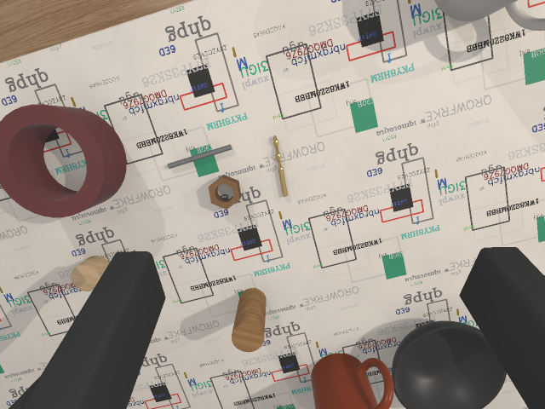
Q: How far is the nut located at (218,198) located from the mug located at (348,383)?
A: Approximately 261 mm.
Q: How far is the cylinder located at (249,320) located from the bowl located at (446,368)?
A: Approximately 281 mm.
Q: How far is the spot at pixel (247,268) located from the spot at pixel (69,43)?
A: Approximately 310 mm.
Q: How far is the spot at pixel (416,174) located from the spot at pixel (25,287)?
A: Approximately 493 mm.
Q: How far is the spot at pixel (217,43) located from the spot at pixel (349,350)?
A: Approximately 400 mm.
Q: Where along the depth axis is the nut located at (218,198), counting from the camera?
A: Approximately 352 mm.
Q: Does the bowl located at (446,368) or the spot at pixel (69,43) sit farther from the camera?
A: The bowl located at (446,368).
